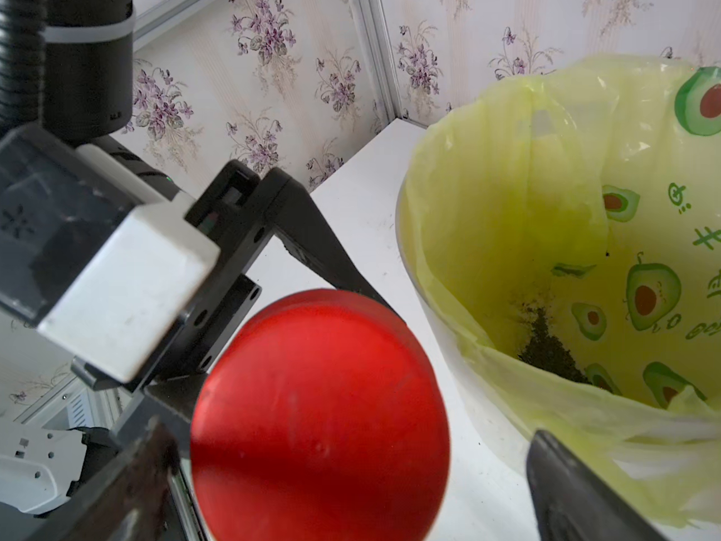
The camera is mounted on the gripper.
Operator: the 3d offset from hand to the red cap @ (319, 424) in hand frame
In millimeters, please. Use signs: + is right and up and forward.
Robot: -6, 9, 0
